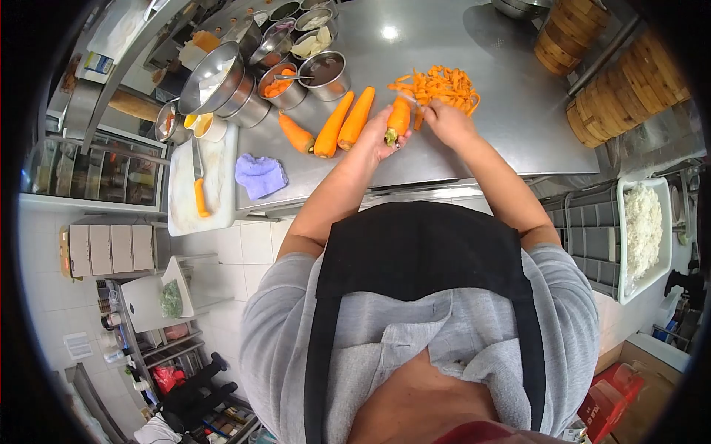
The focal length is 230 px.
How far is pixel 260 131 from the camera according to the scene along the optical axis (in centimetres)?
61.3

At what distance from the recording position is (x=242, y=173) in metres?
0.53

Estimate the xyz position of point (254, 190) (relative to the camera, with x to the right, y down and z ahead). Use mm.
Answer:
(-286, -85, 524)

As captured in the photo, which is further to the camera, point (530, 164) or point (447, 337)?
point (530, 164)

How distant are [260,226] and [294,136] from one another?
3.876 ft

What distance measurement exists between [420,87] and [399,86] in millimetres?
57

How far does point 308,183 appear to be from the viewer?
0.53 m

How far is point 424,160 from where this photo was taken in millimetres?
481

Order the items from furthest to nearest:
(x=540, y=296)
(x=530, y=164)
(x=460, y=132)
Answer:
(x=530, y=164) → (x=460, y=132) → (x=540, y=296)

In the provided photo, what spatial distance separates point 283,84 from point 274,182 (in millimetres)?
268

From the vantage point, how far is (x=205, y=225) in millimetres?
572

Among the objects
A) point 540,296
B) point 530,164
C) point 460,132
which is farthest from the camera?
point 530,164

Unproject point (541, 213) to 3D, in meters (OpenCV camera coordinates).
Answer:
(0.282, -0.016, 0.288)

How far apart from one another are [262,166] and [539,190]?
3.563ft

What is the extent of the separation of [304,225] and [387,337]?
25.6cm

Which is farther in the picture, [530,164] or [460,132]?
[530,164]

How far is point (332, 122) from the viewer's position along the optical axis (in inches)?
18.99

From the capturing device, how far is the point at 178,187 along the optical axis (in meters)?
0.61

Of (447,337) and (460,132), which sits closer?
(447,337)

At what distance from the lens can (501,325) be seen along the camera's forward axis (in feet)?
0.48

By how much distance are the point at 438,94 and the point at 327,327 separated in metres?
0.53

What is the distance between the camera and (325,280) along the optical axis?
20.5cm

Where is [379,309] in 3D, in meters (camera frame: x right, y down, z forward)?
(0.010, 0.068, 0.171)
